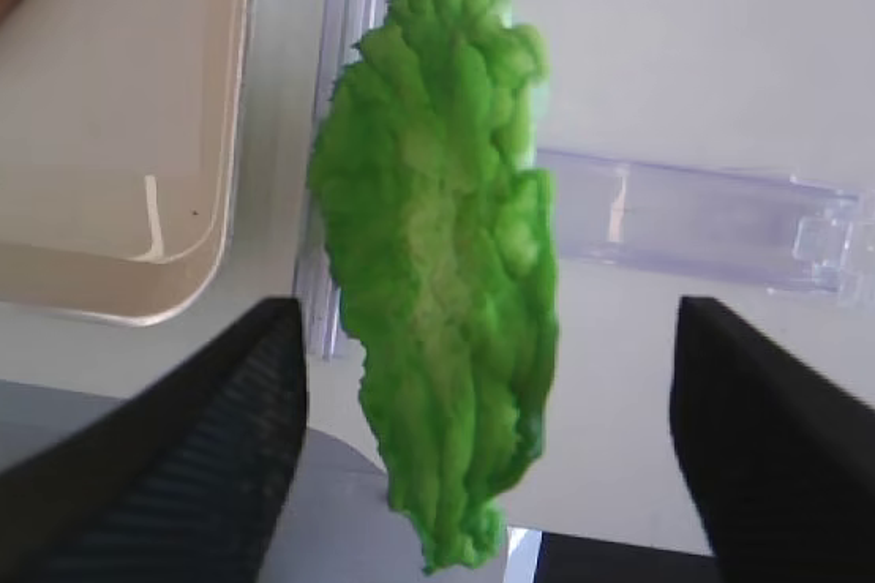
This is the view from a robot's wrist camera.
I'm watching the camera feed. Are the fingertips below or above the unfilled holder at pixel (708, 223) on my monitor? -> below
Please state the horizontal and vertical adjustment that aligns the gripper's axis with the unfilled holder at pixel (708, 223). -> 6.9 centimeters right / 3.1 centimeters down
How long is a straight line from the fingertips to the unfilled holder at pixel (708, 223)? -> about 13.9 centimeters
